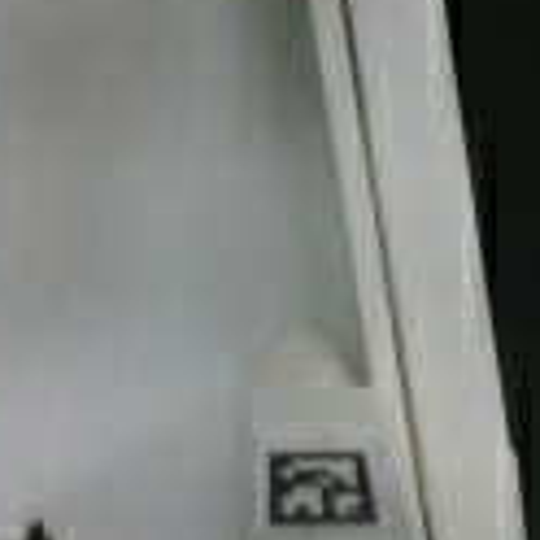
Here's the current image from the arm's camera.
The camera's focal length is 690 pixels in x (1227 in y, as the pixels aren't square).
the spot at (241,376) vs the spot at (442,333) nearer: spot at (442,333)
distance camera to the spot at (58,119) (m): 0.181
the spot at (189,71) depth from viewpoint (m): 0.180
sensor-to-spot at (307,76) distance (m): 0.180
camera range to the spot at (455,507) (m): 0.169
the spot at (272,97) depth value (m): 0.181
